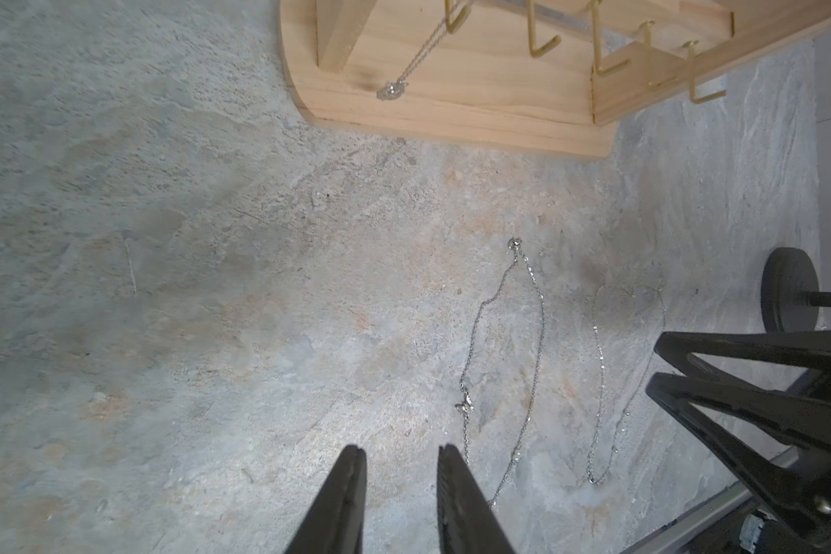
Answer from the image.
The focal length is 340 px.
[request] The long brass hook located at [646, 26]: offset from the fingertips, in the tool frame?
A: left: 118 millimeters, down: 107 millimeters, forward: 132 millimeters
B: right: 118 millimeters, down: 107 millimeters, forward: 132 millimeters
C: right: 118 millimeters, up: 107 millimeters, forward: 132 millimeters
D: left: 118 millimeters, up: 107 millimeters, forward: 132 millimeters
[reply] C
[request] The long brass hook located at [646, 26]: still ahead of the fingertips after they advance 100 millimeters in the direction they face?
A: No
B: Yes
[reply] B
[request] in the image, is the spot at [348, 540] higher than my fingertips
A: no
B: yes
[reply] A
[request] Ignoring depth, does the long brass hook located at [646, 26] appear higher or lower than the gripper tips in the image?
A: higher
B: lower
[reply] A
